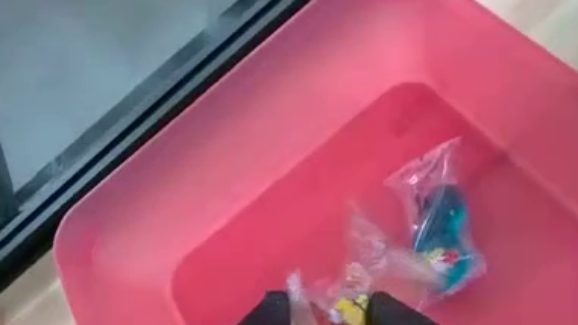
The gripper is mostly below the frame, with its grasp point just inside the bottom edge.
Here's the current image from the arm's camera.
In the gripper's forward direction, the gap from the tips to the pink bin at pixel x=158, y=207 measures 0.121 m.
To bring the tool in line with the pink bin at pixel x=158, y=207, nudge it left.
